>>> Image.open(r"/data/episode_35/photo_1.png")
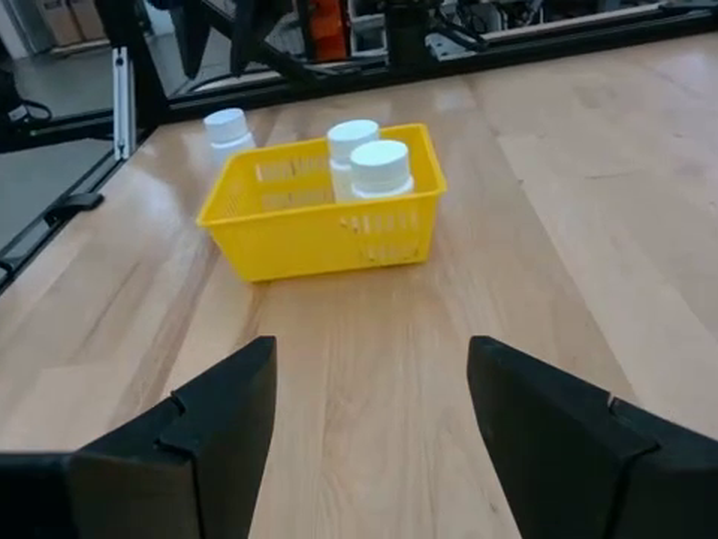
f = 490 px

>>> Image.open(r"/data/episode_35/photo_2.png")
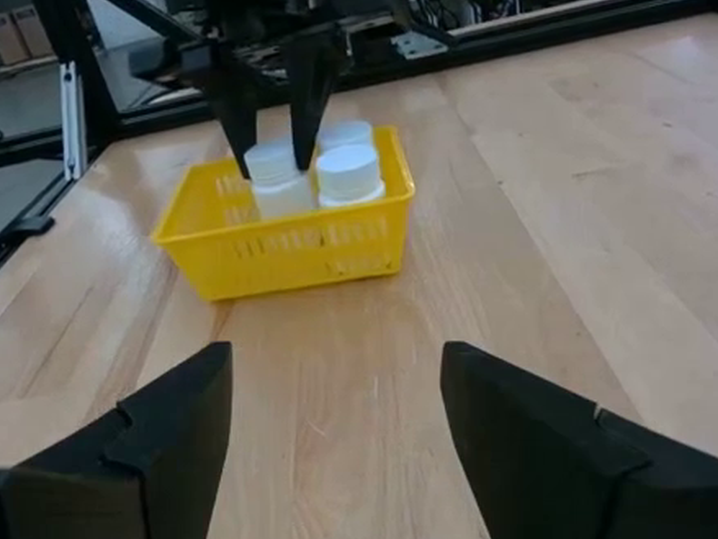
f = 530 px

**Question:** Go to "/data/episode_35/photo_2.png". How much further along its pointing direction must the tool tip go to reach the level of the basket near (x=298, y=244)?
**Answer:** Only counting the approach direction, the basket near (x=298, y=244) is forward of the fingertip plane by 19.8 centimetres.

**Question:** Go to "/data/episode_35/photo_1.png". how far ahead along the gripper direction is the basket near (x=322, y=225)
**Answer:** The approach depth from the fingertips to the basket near (x=322, y=225) is about 19.4 centimetres.

